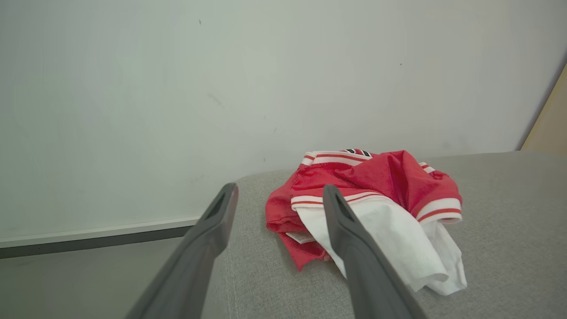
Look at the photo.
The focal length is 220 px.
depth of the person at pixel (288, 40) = No person visible.
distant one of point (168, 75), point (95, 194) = Point (95, 194).
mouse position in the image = Not visible.
